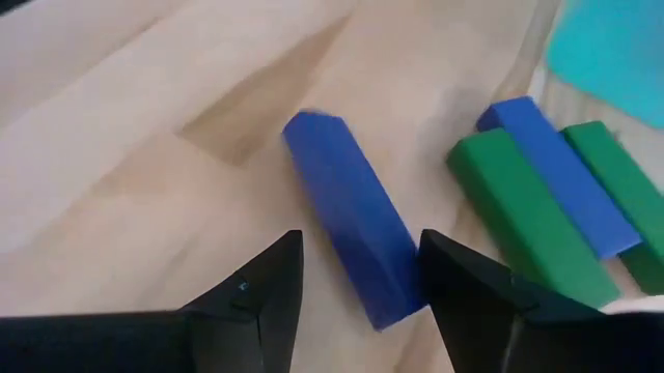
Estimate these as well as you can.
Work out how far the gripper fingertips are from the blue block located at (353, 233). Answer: 10 millimetres.
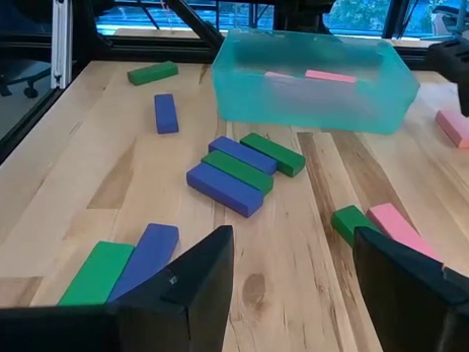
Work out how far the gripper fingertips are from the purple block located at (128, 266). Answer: 173 millimetres.
